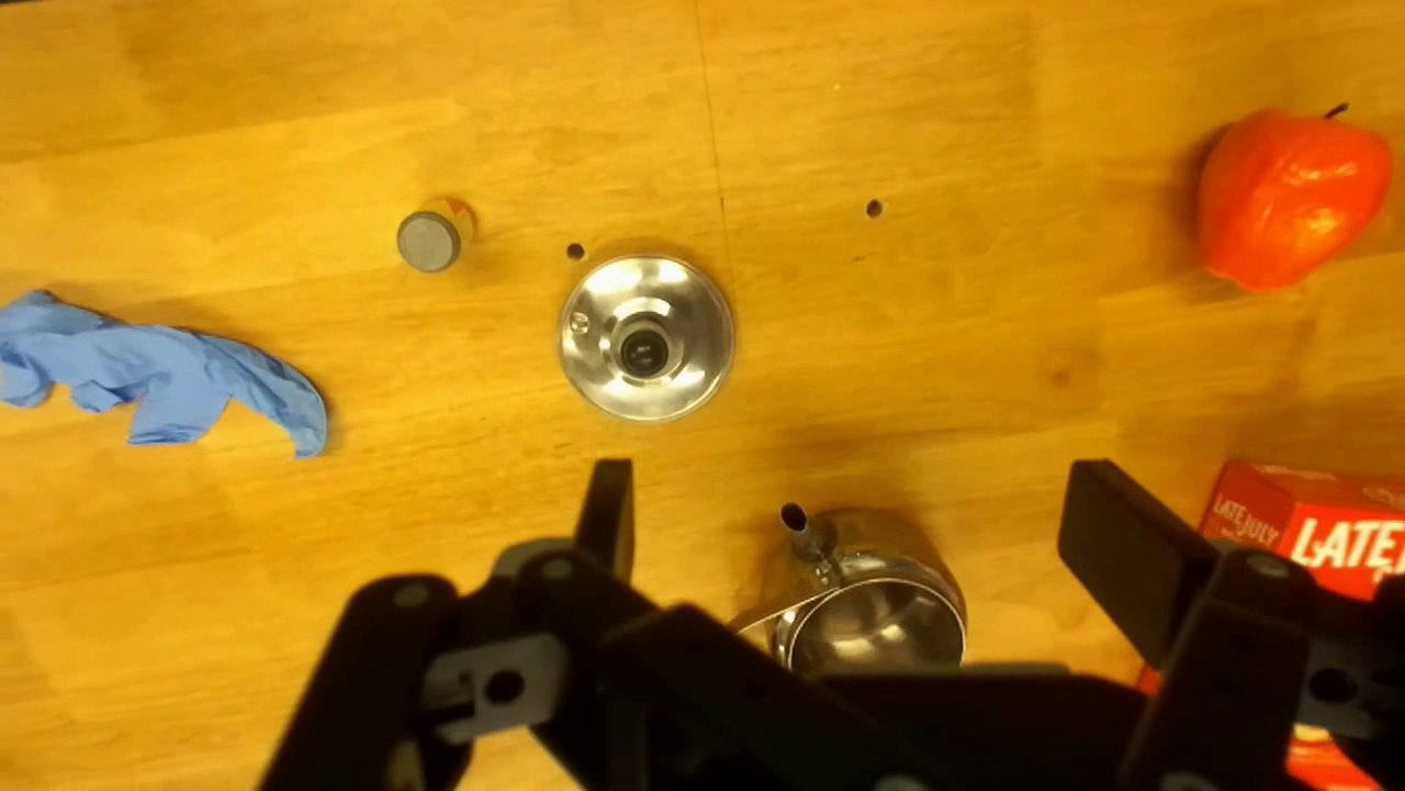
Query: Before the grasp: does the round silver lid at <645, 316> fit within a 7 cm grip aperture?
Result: No
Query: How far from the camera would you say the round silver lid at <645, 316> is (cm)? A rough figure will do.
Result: 42 cm
